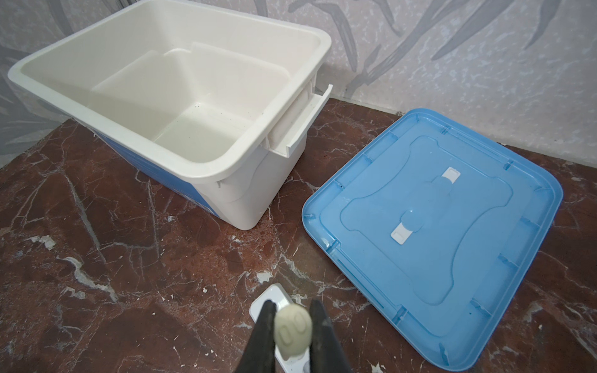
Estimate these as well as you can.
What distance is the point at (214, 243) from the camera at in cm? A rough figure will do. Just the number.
31
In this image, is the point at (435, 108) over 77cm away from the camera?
no
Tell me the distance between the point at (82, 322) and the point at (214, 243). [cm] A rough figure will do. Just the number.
18
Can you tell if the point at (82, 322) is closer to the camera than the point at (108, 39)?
yes
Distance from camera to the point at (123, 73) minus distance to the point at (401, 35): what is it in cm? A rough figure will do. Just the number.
-5
